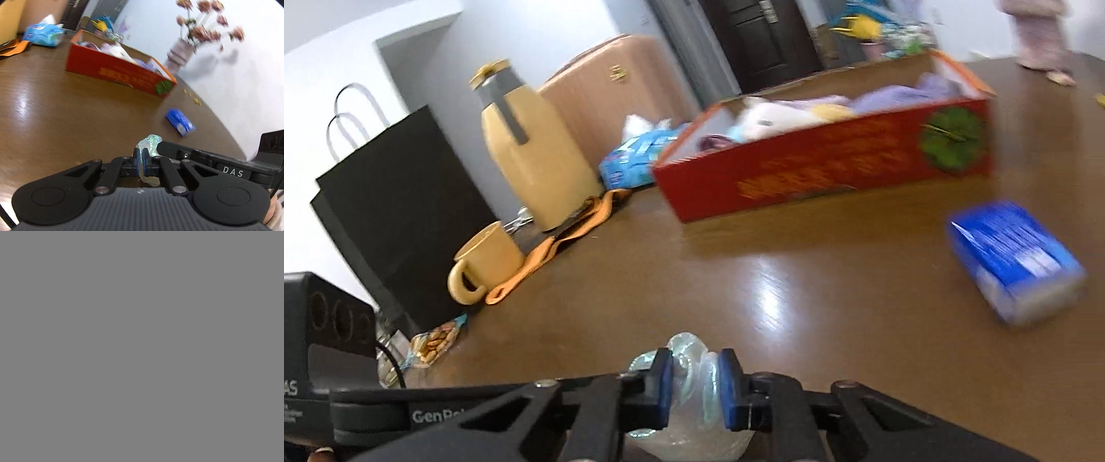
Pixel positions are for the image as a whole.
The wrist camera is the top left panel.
Whats the length of the blue tissue pack at pixel (x=180, y=122)
Reply in plain English. 7.6 cm end to end.
Order the brown table at pixel (x=53, y=106) and the red cardboard box at pixel (x=113, y=70) by distance to the camera: which is closest? Reply in plain English. Going with the brown table.
Depth reading at the blue tissue pack at pixel (x=180, y=122)? Reply in plain English. About 31.6 cm.
